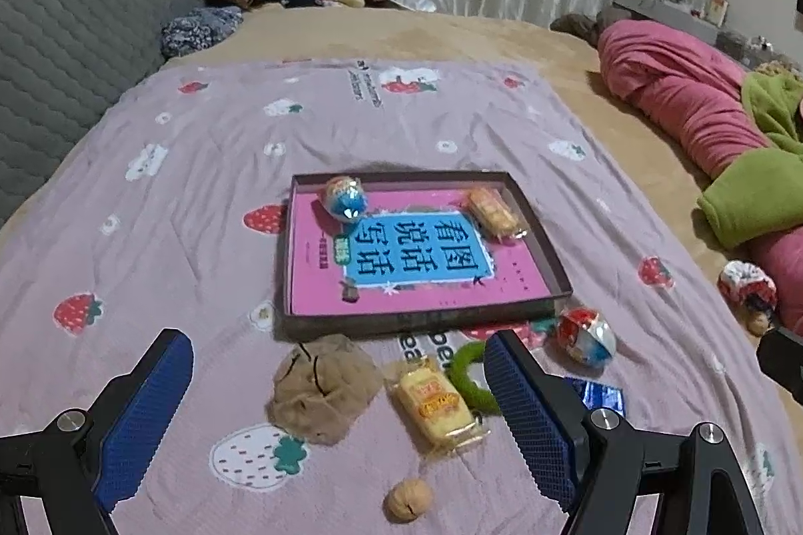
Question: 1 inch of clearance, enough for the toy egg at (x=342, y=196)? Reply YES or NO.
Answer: NO

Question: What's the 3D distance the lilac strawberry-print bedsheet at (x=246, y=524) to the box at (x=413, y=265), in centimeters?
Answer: 31.8 centimeters

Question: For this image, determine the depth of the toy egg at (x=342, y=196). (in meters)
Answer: 0.485 meters

